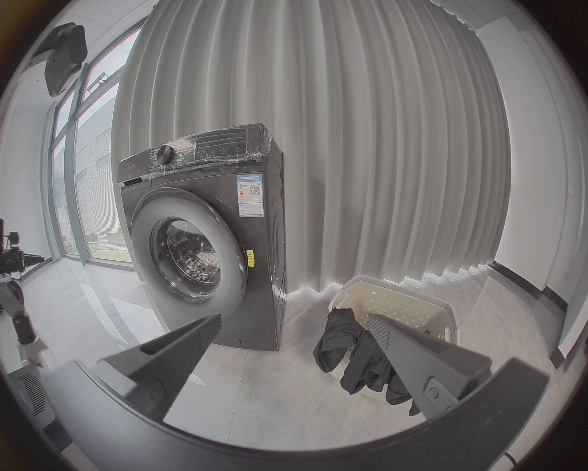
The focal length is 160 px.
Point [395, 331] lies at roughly 6.8 cm from the camera.
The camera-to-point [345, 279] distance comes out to 101.2 cm.
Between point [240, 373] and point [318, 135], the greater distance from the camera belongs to point [318, 135].
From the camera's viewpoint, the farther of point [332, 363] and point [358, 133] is point [358, 133].
